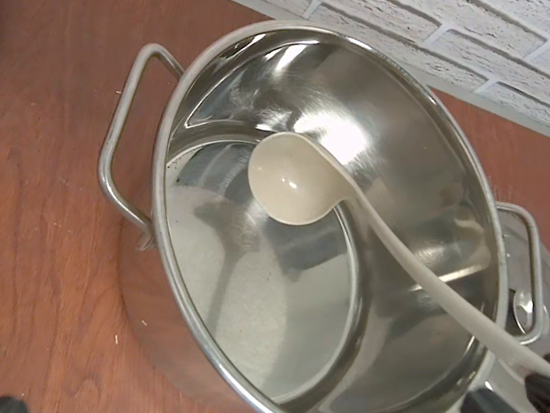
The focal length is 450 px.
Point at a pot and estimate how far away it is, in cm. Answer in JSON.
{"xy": [283, 319], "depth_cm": 41.4}
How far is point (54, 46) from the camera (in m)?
0.431
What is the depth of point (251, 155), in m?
0.412
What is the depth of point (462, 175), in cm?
35.8
